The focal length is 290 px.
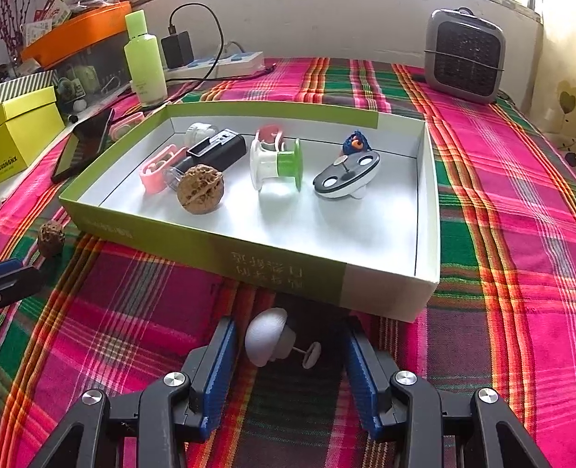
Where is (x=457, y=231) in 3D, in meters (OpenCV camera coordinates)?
(0.107, -0.003, 0.159)

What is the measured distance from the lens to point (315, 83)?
35.3 centimetres

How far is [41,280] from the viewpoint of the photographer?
0.514 feet

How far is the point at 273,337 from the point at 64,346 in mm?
132

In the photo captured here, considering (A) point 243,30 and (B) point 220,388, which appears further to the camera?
(A) point 243,30

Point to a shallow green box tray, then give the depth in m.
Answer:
[289,261], 0.116 m

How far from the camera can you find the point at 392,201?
178 millimetres

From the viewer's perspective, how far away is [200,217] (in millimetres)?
180

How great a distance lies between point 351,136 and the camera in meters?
0.192

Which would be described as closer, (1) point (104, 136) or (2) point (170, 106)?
(2) point (170, 106)

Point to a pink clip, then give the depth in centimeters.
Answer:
(159,168), 19.6 centimeters

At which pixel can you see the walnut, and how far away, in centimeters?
(52, 238), 16.0 centimeters

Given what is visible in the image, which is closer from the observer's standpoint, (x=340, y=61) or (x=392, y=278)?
(x=392, y=278)

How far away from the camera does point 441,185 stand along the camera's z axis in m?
0.191

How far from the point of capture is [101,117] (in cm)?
33.2

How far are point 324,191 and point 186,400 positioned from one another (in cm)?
13.6

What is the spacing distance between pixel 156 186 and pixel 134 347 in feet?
0.405

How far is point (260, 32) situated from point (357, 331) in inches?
24.91

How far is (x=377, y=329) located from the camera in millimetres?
123

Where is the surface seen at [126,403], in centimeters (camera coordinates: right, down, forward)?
(-4.9, 5.0, 6.5)
